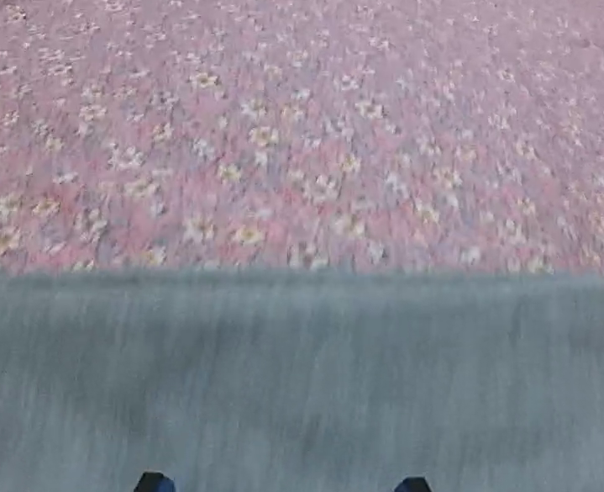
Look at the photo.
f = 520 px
the pink bed at (269, 101) depth from viewpoint = 20.5 cm.
nearer to lens (the spot at (154, 81) / the grey pants at (302, 420)) = The grey pants at (302, 420).
the spot at (140, 139) distance to camera = 18.3 cm.
the spot at (482, 411) camera range = 13.0 cm.
lens-to-spot at (56, 35) distance = 23.3 cm.
closest to lens, the spot at (399, 480) or the spot at (406, 9) = The spot at (399, 480).
